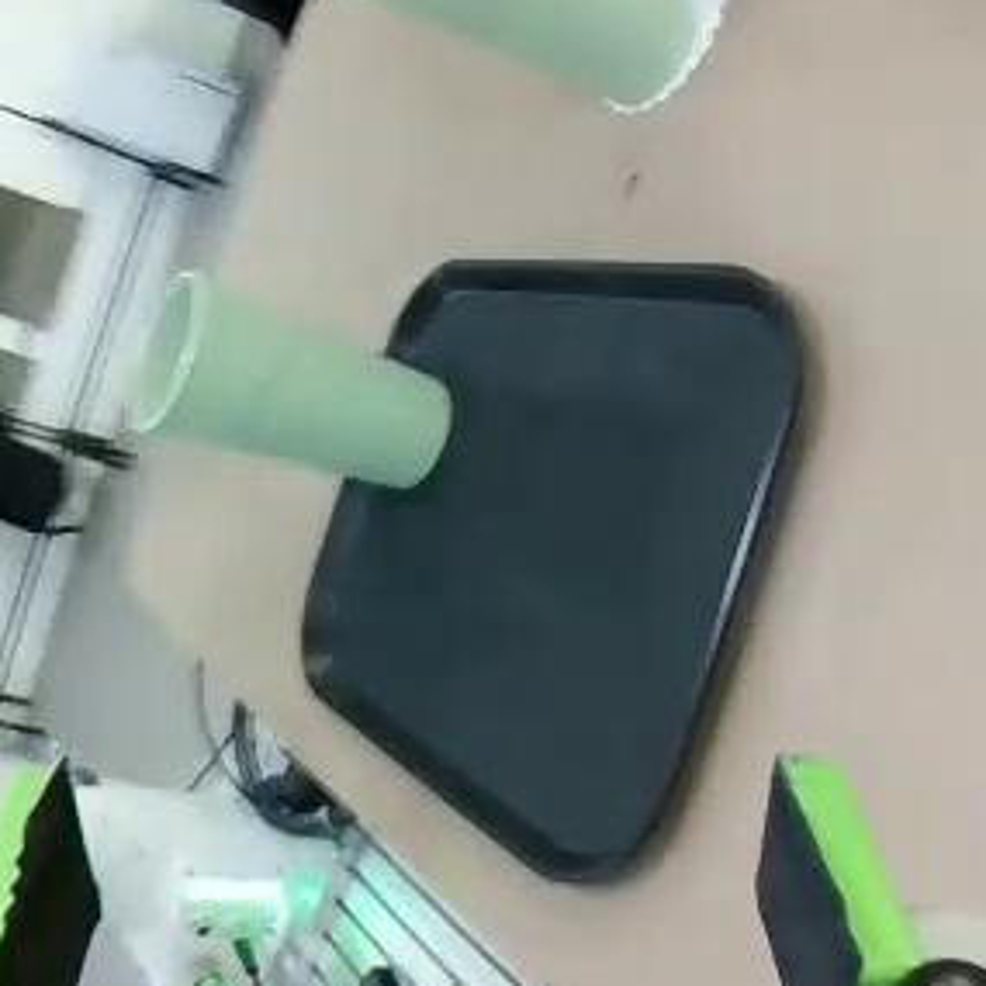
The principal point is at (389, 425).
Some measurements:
> What would the coordinates of the pale green cup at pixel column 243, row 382 be in the camera's reference frame (x right, y down, z forward), in centimetres?
(-7.5, -3.0, 61.5)
